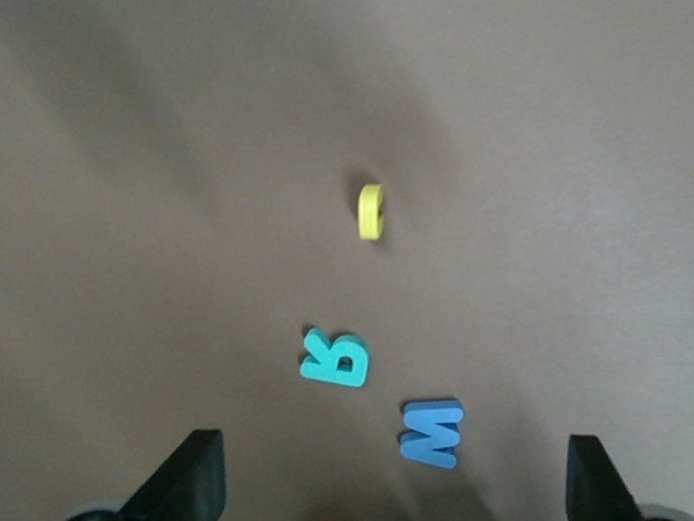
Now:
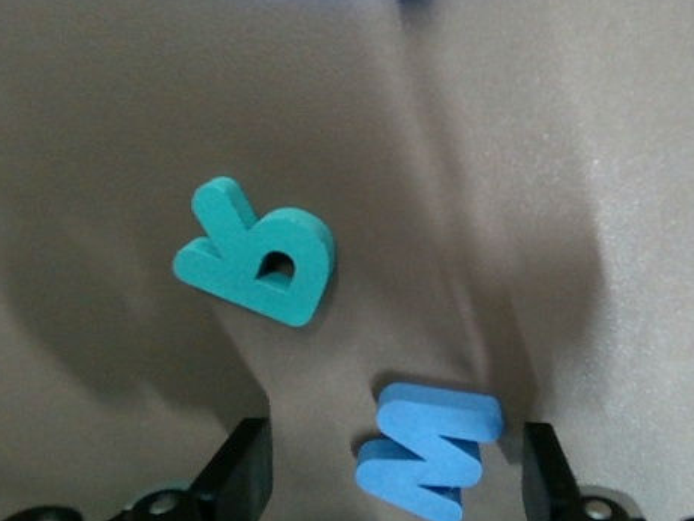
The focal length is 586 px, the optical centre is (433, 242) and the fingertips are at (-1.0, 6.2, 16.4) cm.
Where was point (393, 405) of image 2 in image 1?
[410, 413]
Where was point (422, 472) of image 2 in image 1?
[431, 443]
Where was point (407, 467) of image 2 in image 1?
[423, 442]
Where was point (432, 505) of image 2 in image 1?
[440, 458]
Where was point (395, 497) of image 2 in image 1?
[420, 458]
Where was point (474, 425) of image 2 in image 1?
[452, 414]
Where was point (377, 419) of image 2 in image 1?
[404, 421]
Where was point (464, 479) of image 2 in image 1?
[452, 442]
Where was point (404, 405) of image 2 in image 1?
[415, 412]
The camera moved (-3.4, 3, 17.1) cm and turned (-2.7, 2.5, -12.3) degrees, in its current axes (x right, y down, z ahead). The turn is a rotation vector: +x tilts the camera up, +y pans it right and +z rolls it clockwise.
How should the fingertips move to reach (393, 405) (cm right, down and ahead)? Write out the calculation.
Match in image 1: (410, 413)
Lens distortion: small
With the camera's turn undone = (410, 413) rotated by (2.7, -2.5, 12.3) degrees = (352, 373)
Shift in x = 352 - 393 = -41 px
Pixels from centre = 352 - 433 = -81 px
Depth = (focal length · move right - pixels from centre · move ahead) / shift = (586 · (-3.4) - (-81) · 17.1) / (-41) = (-1992.4 - (-1385.1)) / (-41) = -607.3 / (-41) = 14.8 cm
Right of the camera = (x - centre x) · depth / focal length = (393 - 433) · 14.8 / 586 = -1.0 cm
Down from the camera = (y - centre y) · depth / focal length = (405 - 242) · 14.8 / 586 = 4.1 cm
Offset = (right, down, depth) - fingertips = (-1.0, 4.1, 14.8) - (-1.0, 6.2, 16.4) = (0.0, -2.1, -1.6) cm
Between the fingers? no
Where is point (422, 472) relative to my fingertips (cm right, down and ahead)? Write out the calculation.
Match in image 1: (431, 443)
Lens distortion: small
With the camera's turn undone = (431, 443) rotated by (2.7, -2.5, 12.3) degrees = (366, 406)
Shift in y = 406 - 472 = -66 px
Pixels from centre = 406 - 242 = 164 px
Depth = (focal length · move down - pixels from centre · move ahead) / shift = (586 · 3 - 164 · 17.1) / (-66) = (1758 - 2804.4) / (-66) = -1046.4 / (-66) = 15.9 cm
Right of the camera = (x - centre x) · depth / focal length = (422 - 433) · 15.9 / 586 = -0.3 cm
Down from the camera = (y - centre y) · depth / focal length = (472 - 242) · 15.9 / 586 = 6.2 cm
Offset = (right, down, depth) - fingertips = (-0.3, 6.2, 15.9) - (-1.0, 6.2, 16.4) = (0.7, 0.0, -0.5) cm
Between the fingers? yes
